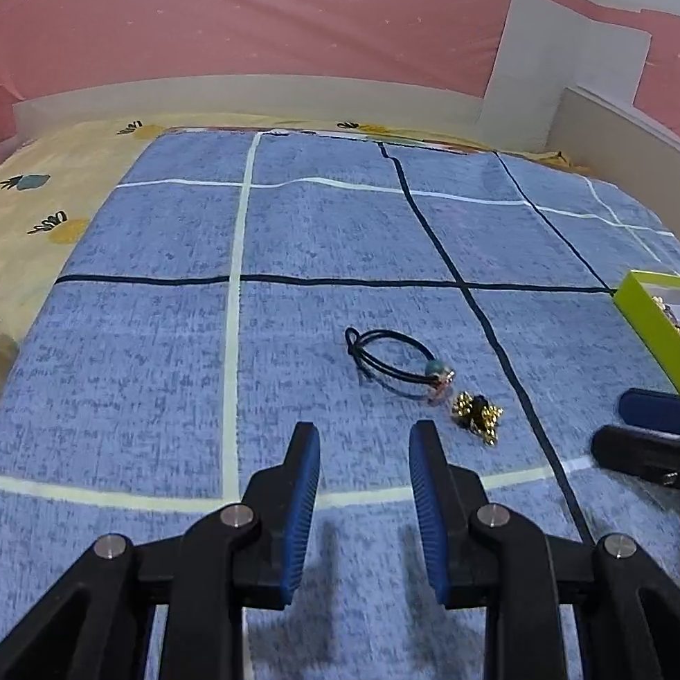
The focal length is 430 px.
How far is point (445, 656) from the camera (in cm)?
12.3
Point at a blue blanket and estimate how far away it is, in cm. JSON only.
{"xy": [185, 336], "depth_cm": 22.7}
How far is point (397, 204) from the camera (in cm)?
39.3
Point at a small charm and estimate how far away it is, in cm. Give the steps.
Pixel: (473, 411)
Endpoints: (454, 400), (495, 427)
Size in pixels = √((495 − 454)² + (427 − 400)²) = 49 px
Real size ≈ 2.5 cm
Distance from the camera = focal length × real size ÷ size in pixels = 430 × 2.5 ÷ 49 = 21.9 cm
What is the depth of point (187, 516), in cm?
15.3
